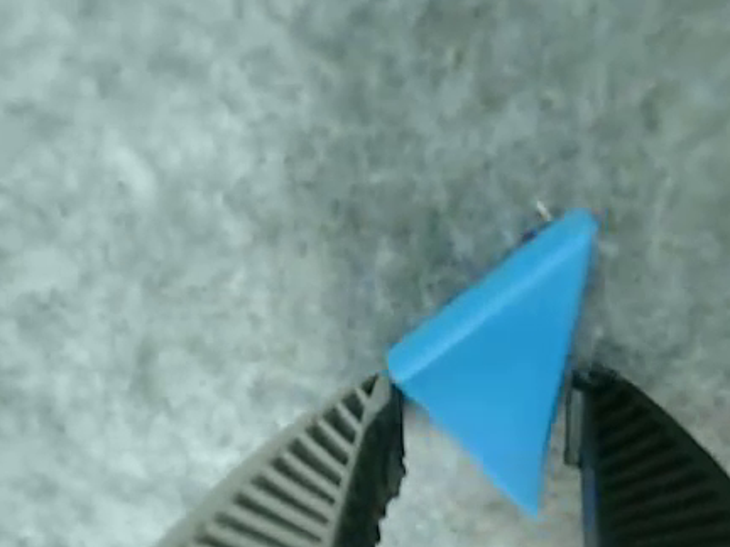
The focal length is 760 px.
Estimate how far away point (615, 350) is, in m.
0.12
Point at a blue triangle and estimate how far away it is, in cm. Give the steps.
Position in the image: (480, 365)
Opposite edges: (415, 331), (565, 363)
Apparent size = √((565 - 415)² + (363 - 331)²) = 153 px
True size ≈ 2.2 cm
Depth = focal length · true size / apparent size = 760 · 2.2 / 153 = 10.9 cm
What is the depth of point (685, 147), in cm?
10.4
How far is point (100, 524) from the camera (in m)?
0.13
